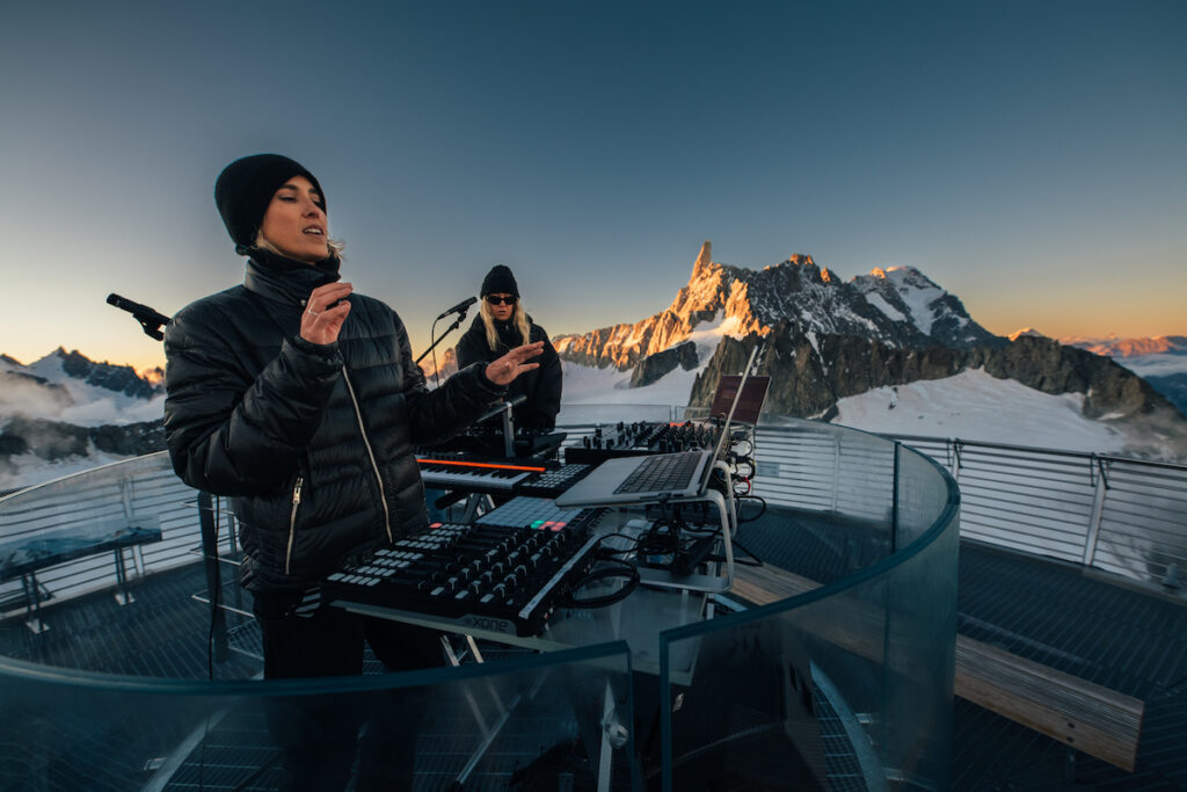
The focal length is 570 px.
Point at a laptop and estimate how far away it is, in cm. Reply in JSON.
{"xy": [653, 473], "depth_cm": 118.6}
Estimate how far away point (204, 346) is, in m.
0.954
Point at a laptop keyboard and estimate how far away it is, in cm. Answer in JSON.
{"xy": [661, 473], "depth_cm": 117.1}
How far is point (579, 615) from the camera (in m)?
0.890
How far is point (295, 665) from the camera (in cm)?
100.4
